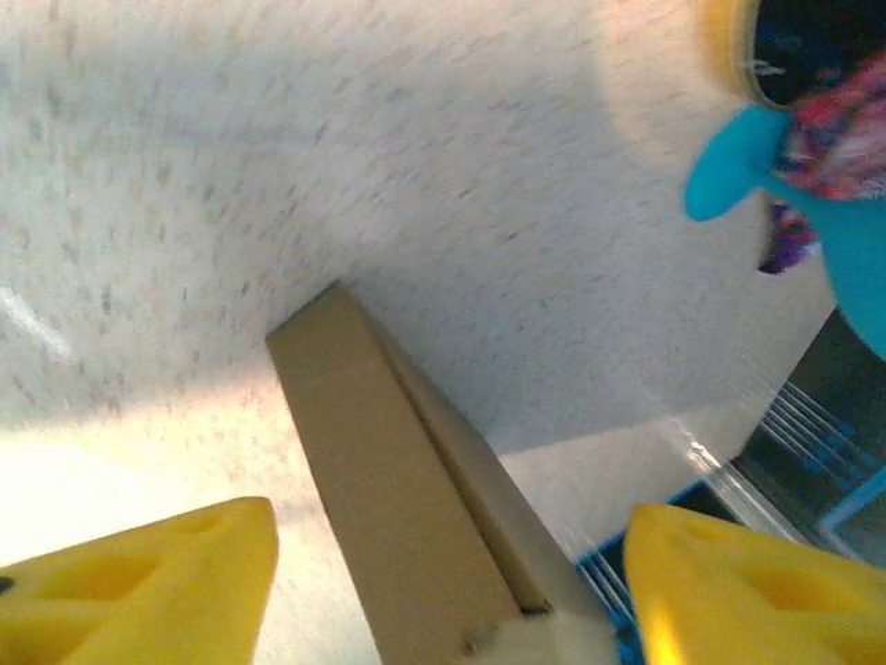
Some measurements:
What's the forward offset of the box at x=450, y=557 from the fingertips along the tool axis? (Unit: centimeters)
3.9 cm
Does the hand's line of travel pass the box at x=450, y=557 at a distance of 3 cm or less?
no
